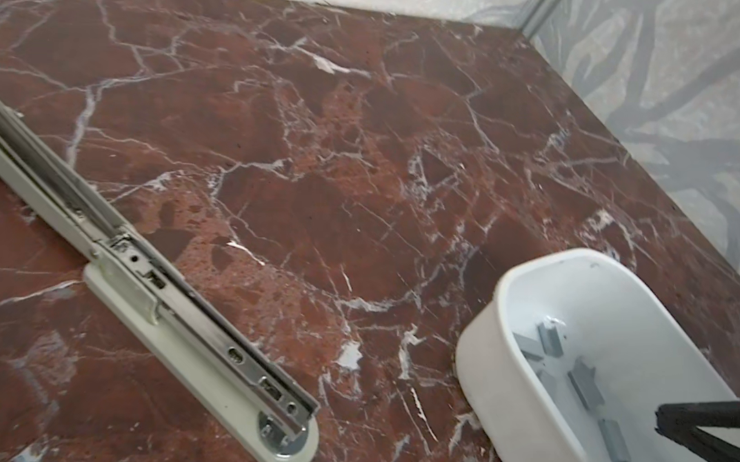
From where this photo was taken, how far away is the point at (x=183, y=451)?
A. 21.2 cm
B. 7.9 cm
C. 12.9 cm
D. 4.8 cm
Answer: A. 21.2 cm
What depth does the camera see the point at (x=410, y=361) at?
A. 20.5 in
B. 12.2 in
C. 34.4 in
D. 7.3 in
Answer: B. 12.2 in
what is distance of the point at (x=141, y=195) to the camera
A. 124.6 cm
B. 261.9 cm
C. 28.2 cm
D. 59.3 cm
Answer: C. 28.2 cm
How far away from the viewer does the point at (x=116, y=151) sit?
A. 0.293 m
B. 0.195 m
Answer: A. 0.293 m
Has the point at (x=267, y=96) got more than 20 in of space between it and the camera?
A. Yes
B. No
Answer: B. No
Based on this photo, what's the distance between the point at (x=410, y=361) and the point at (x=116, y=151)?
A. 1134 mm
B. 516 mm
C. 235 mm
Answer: C. 235 mm
